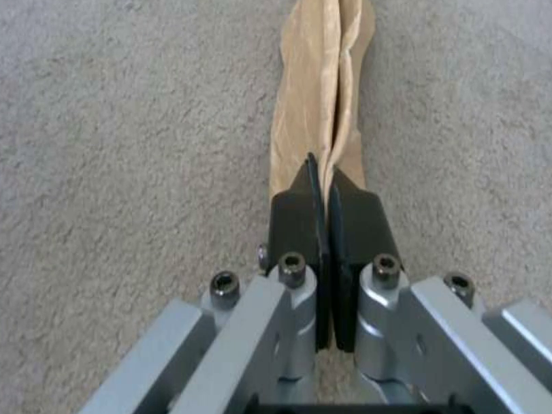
far object pixel column 154, row 269 vs pixel column 356, row 289: pixel column 154, row 269
lens-to-pixel column 260, row 382 distance (mm): 70
pixel column 356, row 295 distance from lens (mm): 96
pixel column 137, row 129 rearward offset from pixel column 366, row 297 (mm): 94
pixel column 497, row 242 camera distance (mm): 162
pixel column 366, row 297–pixel column 137, row 129 distance (mm): 144
dist pixel column 356, row 295 to pixel column 260, row 382 (mm): 38
